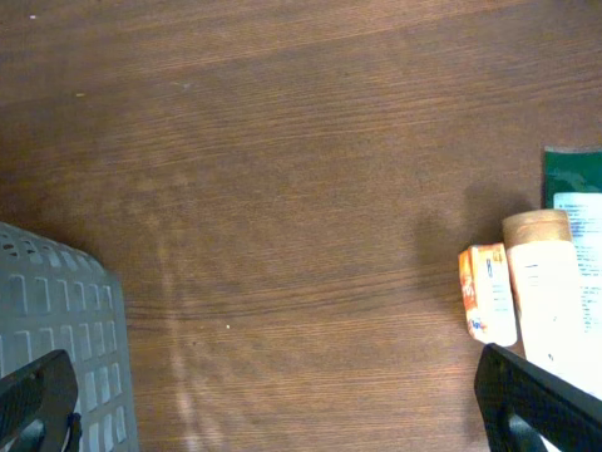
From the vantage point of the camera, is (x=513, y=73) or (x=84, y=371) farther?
(x=513, y=73)

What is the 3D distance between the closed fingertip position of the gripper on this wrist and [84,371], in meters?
0.260

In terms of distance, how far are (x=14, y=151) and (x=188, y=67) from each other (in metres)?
0.224

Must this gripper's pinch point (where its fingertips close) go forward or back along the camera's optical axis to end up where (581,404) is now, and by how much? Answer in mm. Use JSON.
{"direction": "back", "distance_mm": 24}

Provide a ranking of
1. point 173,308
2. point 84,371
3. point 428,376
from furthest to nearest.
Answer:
point 173,308, point 428,376, point 84,371

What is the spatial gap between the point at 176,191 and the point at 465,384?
0.326 metres

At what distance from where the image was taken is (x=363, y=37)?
421 mm

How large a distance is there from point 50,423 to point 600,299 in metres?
0.397

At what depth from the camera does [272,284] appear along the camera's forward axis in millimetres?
388

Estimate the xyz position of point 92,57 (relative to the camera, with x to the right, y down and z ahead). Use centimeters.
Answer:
(-24.1, -19.5, 45.4)

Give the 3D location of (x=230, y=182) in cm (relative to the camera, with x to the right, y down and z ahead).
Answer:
(-7.2, -4.4, 41.0)

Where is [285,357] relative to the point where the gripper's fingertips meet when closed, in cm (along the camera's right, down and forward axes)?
(-0.9, 8.7, 28.1)

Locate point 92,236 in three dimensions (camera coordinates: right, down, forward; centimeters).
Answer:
(-22.1, 1.1, 41.7)

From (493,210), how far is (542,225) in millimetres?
55

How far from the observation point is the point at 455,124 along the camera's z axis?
15.57 inches

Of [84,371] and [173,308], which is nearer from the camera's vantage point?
[84,371]

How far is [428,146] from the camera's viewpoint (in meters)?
0.395

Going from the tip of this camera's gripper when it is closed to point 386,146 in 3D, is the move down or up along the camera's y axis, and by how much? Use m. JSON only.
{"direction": "up", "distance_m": 0.111}

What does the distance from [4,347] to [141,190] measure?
0.231 meters

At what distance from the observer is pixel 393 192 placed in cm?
39.1

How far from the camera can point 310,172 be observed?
1.323 feet

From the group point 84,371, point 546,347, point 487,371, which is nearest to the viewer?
point 487,371

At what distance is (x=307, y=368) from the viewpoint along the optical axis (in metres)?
0.372

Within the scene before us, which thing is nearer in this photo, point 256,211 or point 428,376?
point 428,376

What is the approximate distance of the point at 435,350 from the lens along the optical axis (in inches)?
14.31

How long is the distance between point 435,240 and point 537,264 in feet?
0.276

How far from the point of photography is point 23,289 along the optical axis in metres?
0.239
